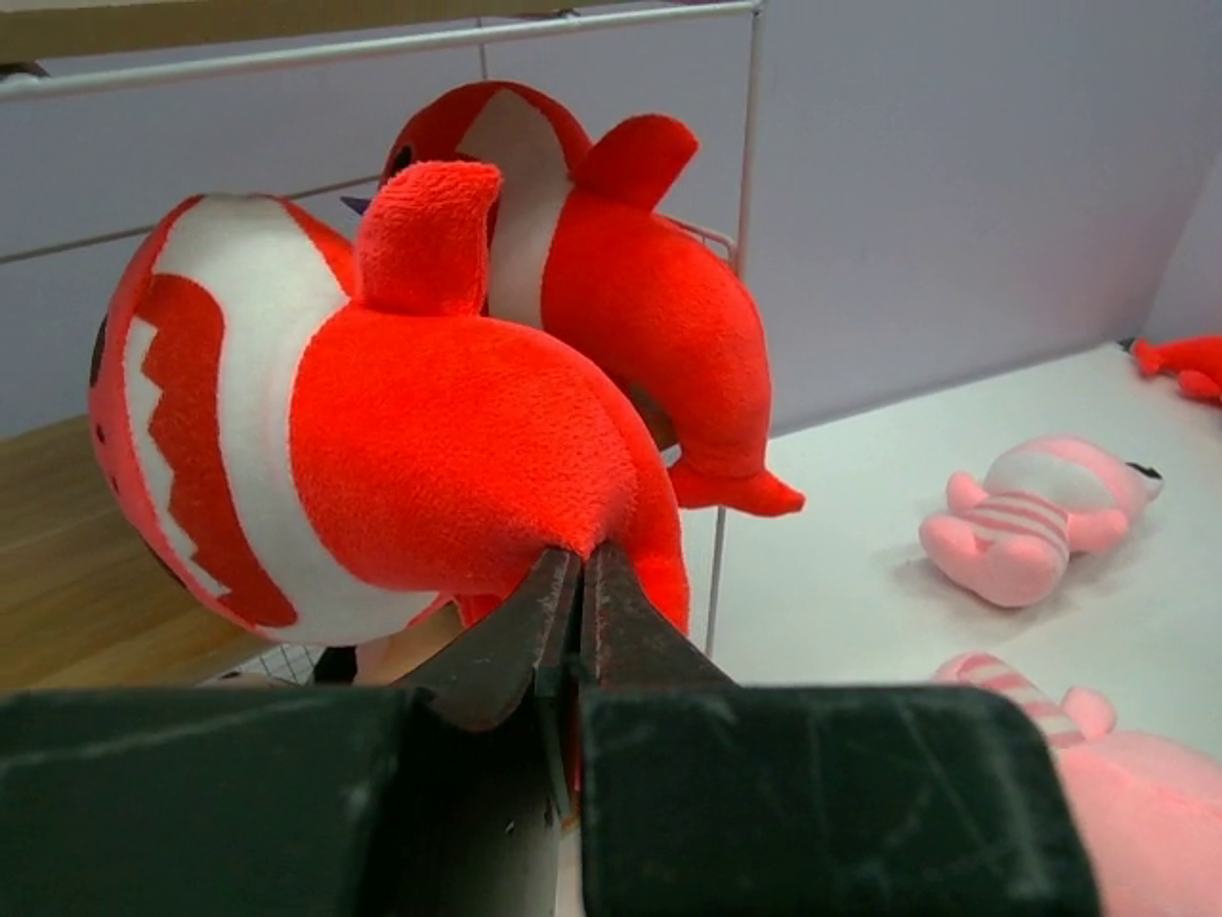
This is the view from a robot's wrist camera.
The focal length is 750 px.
Input: What should the robot do to move the small fin at (646, 151) to where the pink striped animal at (1058, 497) is? Give the distances along the camera's left/right, up/down and forward/back.
A: 0.317 meters left, 0.133 meters up, 0.286 meters forward B: 0.317 meters right, 0.133 meters down, 0.286 meters forward C: 0.317 meters left, 0.133 meters down, 0.286 meters forward D: 0.317 meters right, 0.133 meters up, 0.286 meters forward
Output: B: 0.317 meters right, 0.133 meters down, 0.286 meters forward
Input: Is the width of the small fin too great for fingers that open to 0.05 meters?
A: Yes B: No
Output: B: No
Input: Is the wooden board at (96, 616) to the right of the small fin or to the left of it, in the image?
A: right B: left
Output: B: left
Input: which direction in depth does the wooden board at (96, 616) travel to get to the pink striped animal: farther from the camera or closer to it?
A: farther B: closer
Output: A: farther
Input: Considering only the image's vertical axis, to reach the wooden board at (96, 616), which way does the small fin need to move?
A: down B: up
Output: A: down
